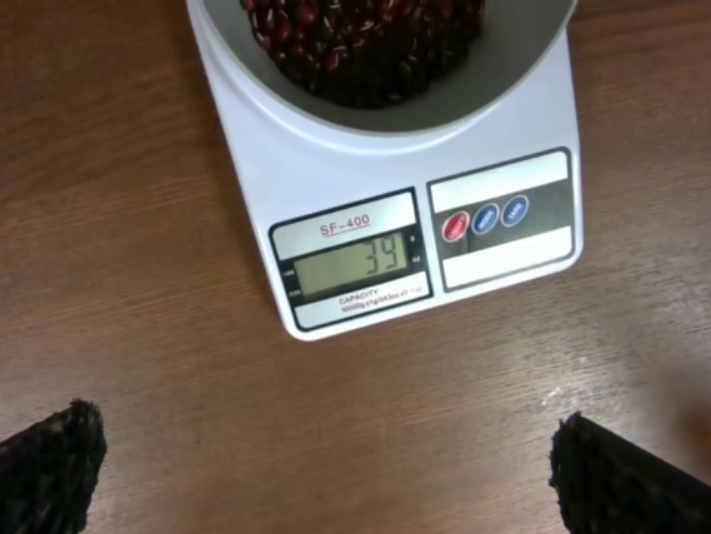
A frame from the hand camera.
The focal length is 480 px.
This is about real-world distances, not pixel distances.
Question: What's the straight distance from the point at (508, 184) over to the point at (529, 45)?
Answer: 7.8cm

Question: When you look at this picture and think about how far things are from the camera, which would you say is nearer, the point at (489, 309) or the point at (239, 61)?
Answer: the point at (239, 61)

Question: Of the two, the point at (329, 203) and the point at (449, 422), which is closest to the camera?
Answer: the point at (329, 203)

Question: By what amount is the point at (74, 27) deeper than the point at (529, 45)?
Answer: 4.8cm

Question: In this picture, how far from the camera is the point at (508, 184)?
Answer: 22.3cm

Question: In the actual world, the point at (449, 422) is how far from the point at (239, 61)?
Answer: 21.9cm

